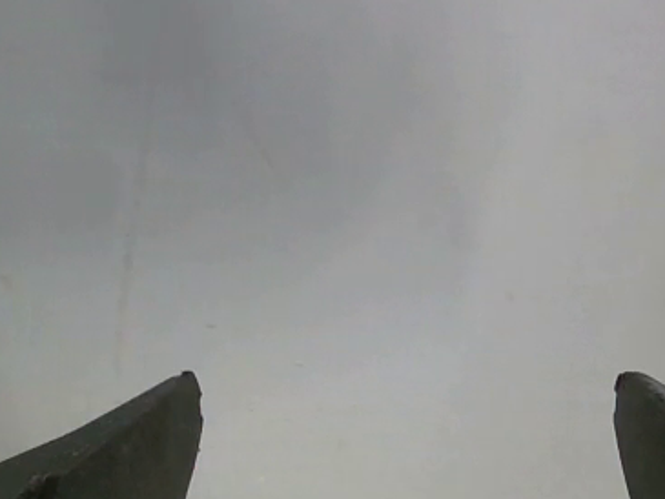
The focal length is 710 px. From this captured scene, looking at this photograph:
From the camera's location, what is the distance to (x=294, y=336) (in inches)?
8.21

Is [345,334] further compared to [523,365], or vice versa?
[523,365]

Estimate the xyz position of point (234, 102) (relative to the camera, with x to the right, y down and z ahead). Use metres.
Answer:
(-0.025, -0.037, 0.190)

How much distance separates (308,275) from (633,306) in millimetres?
122

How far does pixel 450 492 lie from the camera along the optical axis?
0.239 meters

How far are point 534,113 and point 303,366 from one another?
104 millimetres

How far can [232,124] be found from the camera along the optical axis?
7.50 inches

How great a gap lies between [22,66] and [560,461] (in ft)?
0.690

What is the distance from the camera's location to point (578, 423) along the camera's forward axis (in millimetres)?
250

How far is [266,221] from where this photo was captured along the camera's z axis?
19.9 centimetres

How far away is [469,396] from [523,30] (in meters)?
0.116

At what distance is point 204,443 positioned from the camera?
207 millimetres

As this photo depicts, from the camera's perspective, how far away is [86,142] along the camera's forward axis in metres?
0.181

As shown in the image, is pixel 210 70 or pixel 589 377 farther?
pixel 589 377

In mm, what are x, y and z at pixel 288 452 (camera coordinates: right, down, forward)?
(-13, 62, 216)

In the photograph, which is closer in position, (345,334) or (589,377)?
(345,334)

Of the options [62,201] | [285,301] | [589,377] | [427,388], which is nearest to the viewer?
[62,201]

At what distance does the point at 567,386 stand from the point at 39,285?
172 millimetres

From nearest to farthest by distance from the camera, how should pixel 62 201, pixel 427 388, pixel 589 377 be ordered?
pixel 62 201, pixel 427 388, pixel 589 377

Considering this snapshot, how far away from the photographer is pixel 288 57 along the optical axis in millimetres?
191

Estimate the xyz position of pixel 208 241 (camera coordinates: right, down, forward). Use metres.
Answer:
(-0.033, -0.002, 0.195)

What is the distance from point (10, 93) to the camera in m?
0.174
